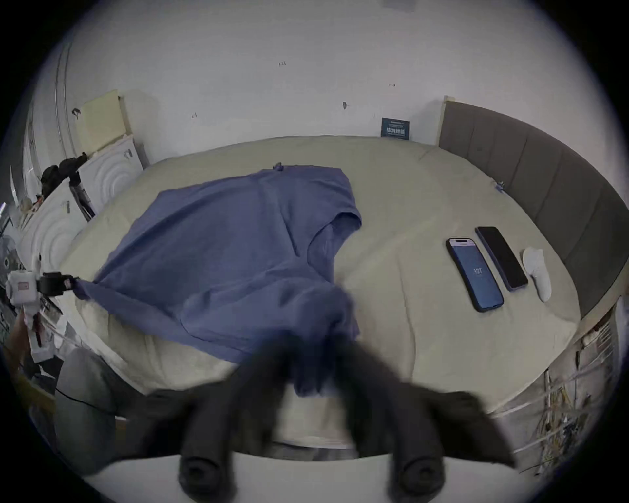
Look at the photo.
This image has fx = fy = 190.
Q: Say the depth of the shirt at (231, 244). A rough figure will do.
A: 28 cm
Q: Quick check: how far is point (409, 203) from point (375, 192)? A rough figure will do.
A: 8 cm
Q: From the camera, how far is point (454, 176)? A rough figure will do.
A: 47 cm
